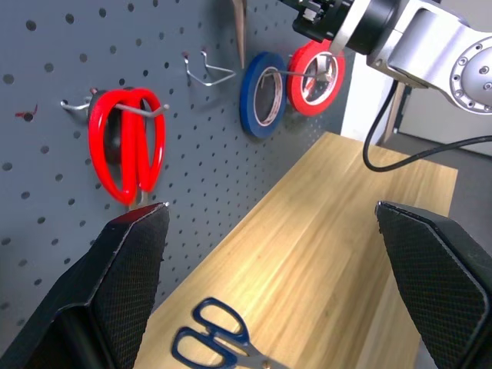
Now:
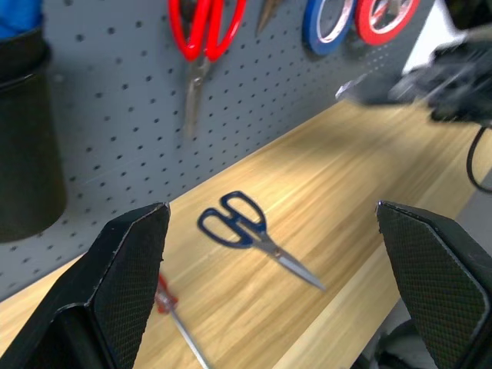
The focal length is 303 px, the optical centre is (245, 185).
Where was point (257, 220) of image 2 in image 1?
[236, 328]
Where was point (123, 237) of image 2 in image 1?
on the gripper
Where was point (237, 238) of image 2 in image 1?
[219, 359]
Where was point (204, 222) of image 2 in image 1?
[178, 347]
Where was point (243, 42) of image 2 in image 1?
[182, 153]
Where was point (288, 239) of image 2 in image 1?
[275, 343]
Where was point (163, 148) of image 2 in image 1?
hidden
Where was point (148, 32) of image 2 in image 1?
[73, 180]
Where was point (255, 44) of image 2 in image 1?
[195, 149]
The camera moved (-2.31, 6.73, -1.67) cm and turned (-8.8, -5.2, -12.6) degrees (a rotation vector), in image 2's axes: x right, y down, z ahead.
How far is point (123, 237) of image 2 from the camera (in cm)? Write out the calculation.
Same point in image 1: it moves with the camera, so can't triangulate
Depth by eye ≈ 7.1 cm
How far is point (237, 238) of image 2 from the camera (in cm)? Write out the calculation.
Same point in image 1: (219, 359)
Lens distortion: small
Without the rotation = (219, 359) rotated by (8.8, 5.2, 12.6) degrees = (218, 295)
Shift in y = 295 - 238 = 57 px
Pixels from centre = 295 - 185 = 110 px
Depth = (focal length × move down - pixels from centre × move ahead) / shift = (303 × 6.73 - 110 × (-1.67)) / 57 = (2039.19 - (-183.7)) / 57 = 2222.89 / 57 = 39.0 cm
